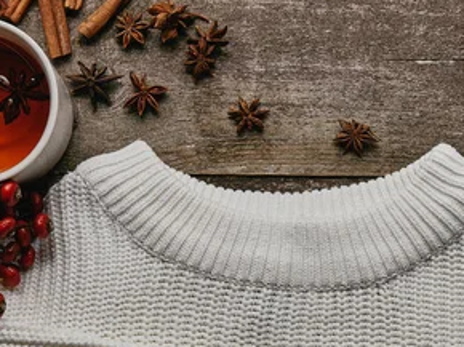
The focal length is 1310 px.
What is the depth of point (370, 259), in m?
0.72
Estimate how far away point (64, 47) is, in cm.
75.6
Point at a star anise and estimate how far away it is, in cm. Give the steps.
Pixel: (172, 19)
Opposite edges: (151, 19), (207, 19)
Apparent size = 207 - 151 = 56 px
Physical size ≈ 3.2 cm
Distance from the camera = focal length · physical size / apparent size = 1310 · 3.2 / 56 = 74.9 cm
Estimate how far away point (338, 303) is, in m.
0.72
